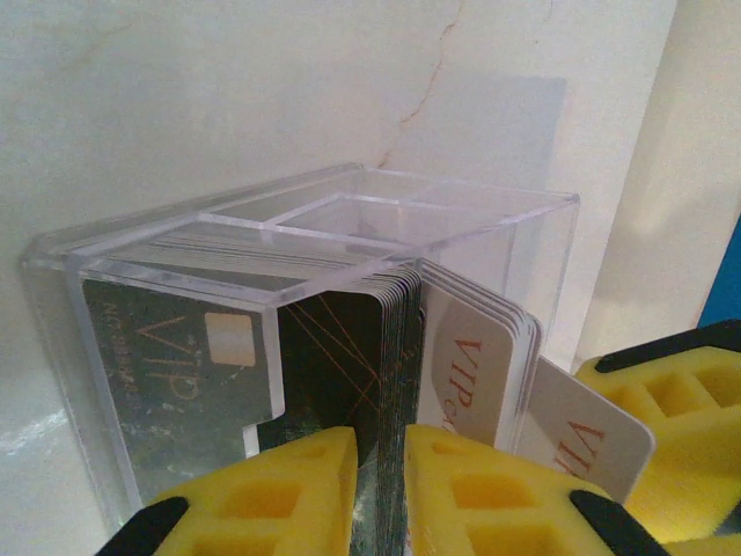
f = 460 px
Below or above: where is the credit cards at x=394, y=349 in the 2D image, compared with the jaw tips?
above
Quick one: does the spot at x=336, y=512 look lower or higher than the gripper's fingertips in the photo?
lower
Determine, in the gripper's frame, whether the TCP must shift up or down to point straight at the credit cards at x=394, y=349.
up
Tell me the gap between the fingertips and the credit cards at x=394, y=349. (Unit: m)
0.021m
